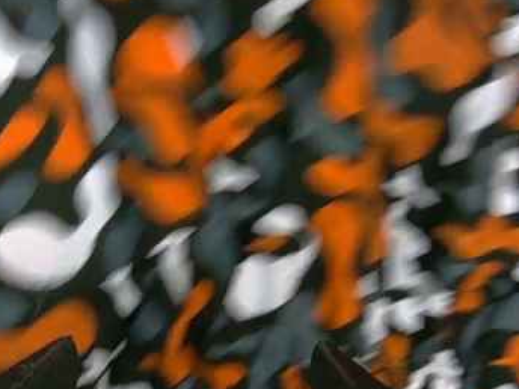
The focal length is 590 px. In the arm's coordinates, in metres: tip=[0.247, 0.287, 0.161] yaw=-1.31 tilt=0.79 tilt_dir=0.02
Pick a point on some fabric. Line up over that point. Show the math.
Fabric: pixel (204, 148)
Going straight down, the gripper lands at: (139, 288)
Gap right in the picture ≈ 0.029 m
Gap up in the picture ≈ 0.063 m
Picture right, in the arm's axes = (cos(yaw), sin(yaw)) = (cos(-1.31), sin(-1.31)) = (0.258, -0.966)
Picture up, in the arm's axes = (-sin(yaw), cos(yaw)) = (0.966, 0.258)
Move = gap right × picture right + gap up × picture up = 0.029 × (0.258, -0.966) + 0.063 × (0.966, 0.258) = (0.068, -0.012) m
Goal = tip + move = (0.247, 0.287) + (0.068, -0.012) = (0.315, 0.275) m
Distance to move = √(0.068² + (-0.012)²) = 0.069 m
Lined up already (within 0.02 m)? 0.069 ≥ 0.02, so no
